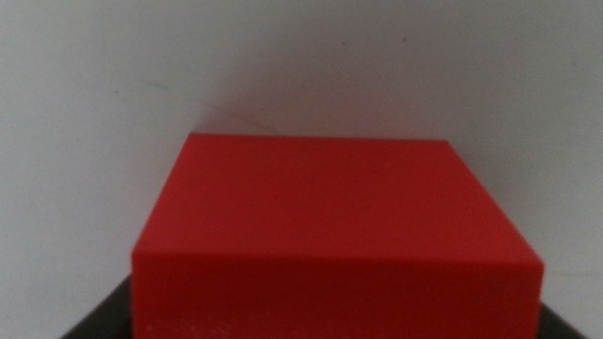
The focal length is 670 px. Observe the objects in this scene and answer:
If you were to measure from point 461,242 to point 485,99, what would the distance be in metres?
0.043

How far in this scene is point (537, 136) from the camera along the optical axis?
0.407 ft

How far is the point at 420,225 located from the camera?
90 mm

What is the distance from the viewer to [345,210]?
92mm

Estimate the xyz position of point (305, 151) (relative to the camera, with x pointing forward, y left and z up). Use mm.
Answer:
(115, -1, 3)

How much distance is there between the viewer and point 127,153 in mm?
121

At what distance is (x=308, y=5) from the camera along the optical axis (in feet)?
0.379

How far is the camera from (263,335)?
0.083 m

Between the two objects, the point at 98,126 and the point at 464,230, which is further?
the point at 98,126

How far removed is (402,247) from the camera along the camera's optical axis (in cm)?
8.4

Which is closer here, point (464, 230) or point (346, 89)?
point (464, 230)

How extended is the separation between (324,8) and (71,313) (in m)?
0.076

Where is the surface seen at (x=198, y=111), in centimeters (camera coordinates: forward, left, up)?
(12.0, 1.9, 1.0)

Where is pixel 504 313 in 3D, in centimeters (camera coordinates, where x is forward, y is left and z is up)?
(8.5, -2.5, -1.8)

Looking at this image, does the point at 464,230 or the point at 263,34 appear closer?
the point at 464,230

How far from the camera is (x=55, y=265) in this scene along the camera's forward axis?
0.127 meters

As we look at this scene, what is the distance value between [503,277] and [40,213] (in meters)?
0.084

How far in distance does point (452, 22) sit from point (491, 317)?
55 mm

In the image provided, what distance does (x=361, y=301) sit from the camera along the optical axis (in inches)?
3.23

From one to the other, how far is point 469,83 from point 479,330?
0.051 m
